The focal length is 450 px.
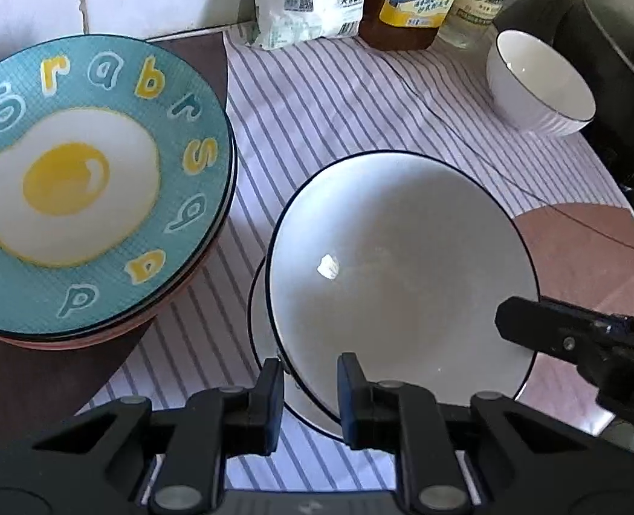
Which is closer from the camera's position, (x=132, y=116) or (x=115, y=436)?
(x=115, y=436)

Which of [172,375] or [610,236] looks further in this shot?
[610,236]

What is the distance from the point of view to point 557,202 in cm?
36.1

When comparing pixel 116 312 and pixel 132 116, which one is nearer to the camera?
pixel 116 312

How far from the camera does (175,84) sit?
0.256 meters

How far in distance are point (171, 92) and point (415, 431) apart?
25.1 centimetres

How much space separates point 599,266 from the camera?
1.121ft

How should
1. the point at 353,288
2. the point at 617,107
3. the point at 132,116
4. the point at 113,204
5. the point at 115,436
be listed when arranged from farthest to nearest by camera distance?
the point at 617,107
the point at 132,116
the point at 113,204
the point at 353,288
the point at 115,436

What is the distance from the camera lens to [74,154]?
0.238 meters

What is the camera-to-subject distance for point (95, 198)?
9.12 inches

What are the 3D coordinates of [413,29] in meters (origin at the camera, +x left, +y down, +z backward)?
(-0.090, -0.212, -0.372)

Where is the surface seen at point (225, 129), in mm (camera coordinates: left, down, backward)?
(51, -72, -240)

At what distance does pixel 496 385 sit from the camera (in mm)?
174

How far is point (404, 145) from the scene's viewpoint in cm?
33.7

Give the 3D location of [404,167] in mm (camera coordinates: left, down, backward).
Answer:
(-38, -39, -189)

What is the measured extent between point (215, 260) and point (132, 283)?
2.37 inches

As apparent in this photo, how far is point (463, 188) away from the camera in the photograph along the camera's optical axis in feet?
0.619

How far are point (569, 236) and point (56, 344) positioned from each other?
1.258ft

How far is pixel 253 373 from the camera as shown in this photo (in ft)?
0.758

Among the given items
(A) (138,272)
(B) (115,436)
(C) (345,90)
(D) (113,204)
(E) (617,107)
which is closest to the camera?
(B) (115,436)

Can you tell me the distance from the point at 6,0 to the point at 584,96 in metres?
0.513

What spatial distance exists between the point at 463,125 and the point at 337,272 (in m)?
0.249

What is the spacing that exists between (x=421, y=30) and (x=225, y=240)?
0.280 m
